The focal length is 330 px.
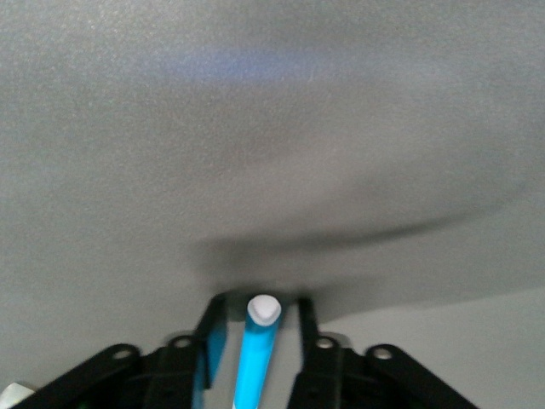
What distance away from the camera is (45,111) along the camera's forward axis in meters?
0.098

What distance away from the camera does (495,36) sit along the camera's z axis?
0.085 meters

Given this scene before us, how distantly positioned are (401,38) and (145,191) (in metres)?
0.092

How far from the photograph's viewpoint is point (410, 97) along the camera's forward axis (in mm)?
94

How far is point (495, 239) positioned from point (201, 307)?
0.409 feet

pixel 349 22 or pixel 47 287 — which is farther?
pixel 47 287

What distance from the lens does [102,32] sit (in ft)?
0.282

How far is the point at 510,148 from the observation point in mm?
103

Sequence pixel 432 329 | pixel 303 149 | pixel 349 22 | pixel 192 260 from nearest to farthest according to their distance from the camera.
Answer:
pixel 349 22 < pixel 303 149 < pixel 192 260 < pixel 432 329

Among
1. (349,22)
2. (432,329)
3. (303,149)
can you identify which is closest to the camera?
(349,22)

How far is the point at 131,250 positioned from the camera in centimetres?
13.1

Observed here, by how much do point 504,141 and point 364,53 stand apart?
0.053m

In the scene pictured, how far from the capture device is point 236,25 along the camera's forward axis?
0.085 m

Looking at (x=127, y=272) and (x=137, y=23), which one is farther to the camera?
(x=127, y=272)

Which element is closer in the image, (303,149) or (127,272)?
(303,149)

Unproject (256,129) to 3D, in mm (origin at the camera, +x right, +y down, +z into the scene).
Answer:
(-6, -23, 101)

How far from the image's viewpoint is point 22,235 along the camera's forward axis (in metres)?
0.127

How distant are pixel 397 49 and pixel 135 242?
0.111 meters

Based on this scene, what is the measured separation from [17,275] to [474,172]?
0.605 ft

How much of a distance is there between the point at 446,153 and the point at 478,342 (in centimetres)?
11.3

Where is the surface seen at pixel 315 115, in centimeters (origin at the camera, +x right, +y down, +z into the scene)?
(1.2, -2.7, 9.8)

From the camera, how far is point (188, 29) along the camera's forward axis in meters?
0.085

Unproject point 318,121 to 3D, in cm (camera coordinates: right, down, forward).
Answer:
(1.3, -2.5, 9.9)
